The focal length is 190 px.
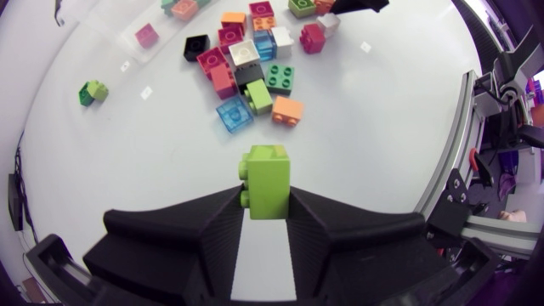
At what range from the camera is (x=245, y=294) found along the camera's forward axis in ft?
0.663

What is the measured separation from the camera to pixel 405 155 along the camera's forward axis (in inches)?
8.89

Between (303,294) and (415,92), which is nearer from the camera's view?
(303,294)

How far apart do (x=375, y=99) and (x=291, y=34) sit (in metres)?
0.153

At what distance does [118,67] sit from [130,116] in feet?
0.351

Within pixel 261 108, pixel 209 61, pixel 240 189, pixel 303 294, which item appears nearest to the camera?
pixel 303 294

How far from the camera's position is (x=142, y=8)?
0.851 feet

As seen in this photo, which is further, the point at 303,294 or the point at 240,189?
the point at 240,189

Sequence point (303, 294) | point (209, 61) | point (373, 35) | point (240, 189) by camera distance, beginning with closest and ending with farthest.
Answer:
point (303, 294) < point (240, 189) < point (209, 61) < point (373, 35)

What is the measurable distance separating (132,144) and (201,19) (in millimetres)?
221

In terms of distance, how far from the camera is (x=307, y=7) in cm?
24.7

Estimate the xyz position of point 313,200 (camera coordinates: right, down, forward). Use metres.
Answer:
(0.020, 0.025, 0.074)

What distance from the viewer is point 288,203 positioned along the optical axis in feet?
0.310

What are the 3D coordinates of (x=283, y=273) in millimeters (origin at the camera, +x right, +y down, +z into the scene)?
(25, 176, 207)

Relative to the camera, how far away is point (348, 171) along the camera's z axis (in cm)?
22.4

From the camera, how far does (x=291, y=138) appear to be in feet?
0.756

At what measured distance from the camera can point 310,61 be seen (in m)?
0.245

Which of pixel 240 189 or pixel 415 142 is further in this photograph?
pixel 415 142

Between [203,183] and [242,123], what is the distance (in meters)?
0.088

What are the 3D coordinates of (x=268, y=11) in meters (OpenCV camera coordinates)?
(0.006, -0.189, 0.242)

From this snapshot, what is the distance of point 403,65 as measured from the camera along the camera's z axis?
246 mm

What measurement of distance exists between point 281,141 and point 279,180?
0.454ft

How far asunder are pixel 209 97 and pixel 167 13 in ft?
0.463
